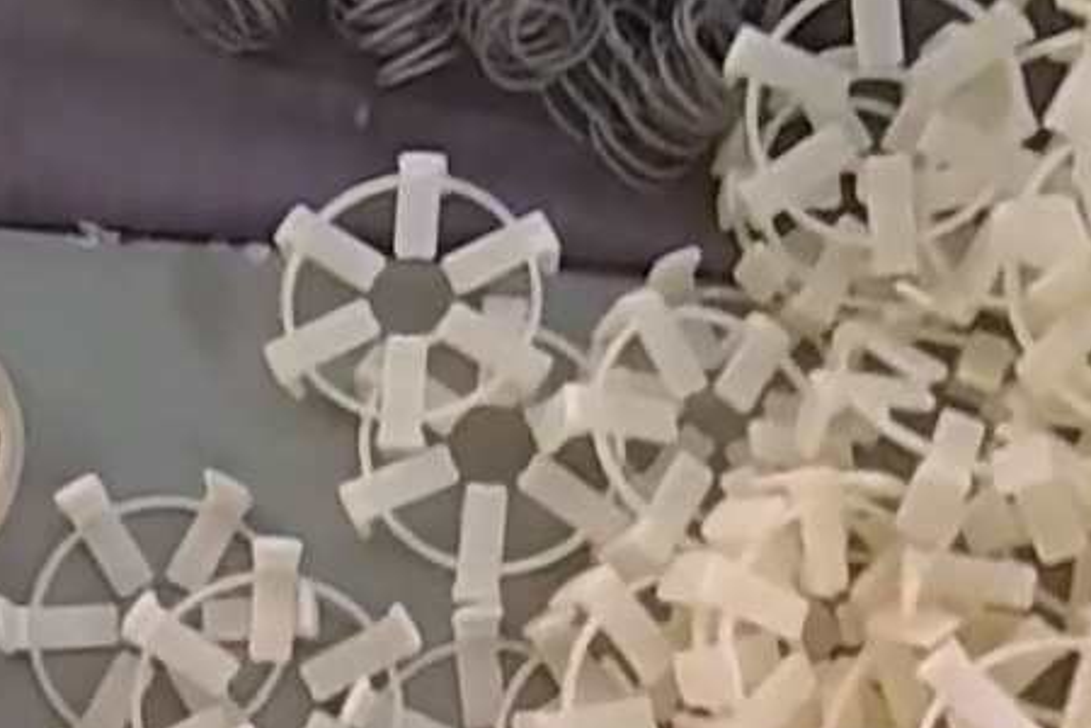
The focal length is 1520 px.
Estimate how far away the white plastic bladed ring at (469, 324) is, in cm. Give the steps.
Edges: (416, 152), (416, 453)
Physical span ~ 6.0 cm
Span in the image = 453 - 152 = 301 px
Distance = focal length * physical span / span in the image = 1520 * 6.0 / 301 = 30.3 cm
